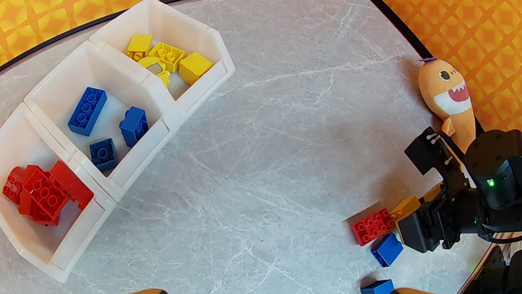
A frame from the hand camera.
[request] From the wrist camera's view, if the gripper slides right, is it moving toward or away from the dark blue lego at 86,114?
[reply] Away from
[request] Scanning this image right to left, as in Arabic, would you reach the dark blue lego at 86,114 before or after the centre?
[reply] After
